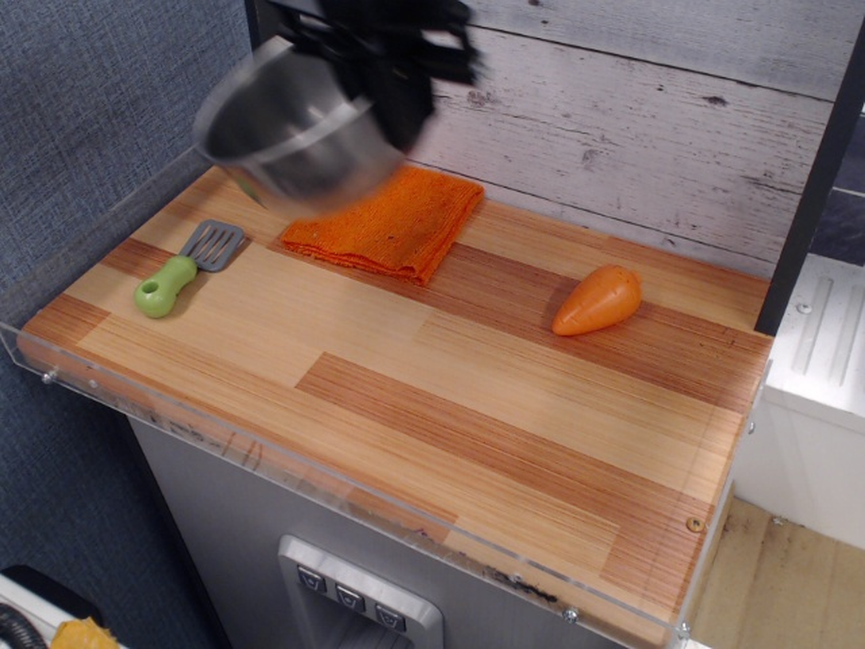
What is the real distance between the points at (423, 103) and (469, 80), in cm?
4.9
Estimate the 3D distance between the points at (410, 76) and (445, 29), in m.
0.04
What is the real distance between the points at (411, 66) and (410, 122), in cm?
2.7
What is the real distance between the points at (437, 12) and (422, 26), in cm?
0.9
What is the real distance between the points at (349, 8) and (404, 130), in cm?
6.1
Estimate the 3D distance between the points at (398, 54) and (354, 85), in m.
0.03
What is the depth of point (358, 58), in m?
0.35
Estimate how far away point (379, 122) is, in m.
0.38
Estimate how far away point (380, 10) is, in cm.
32.6
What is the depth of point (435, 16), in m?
0.32
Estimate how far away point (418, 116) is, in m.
0.38
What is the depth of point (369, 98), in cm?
36.9
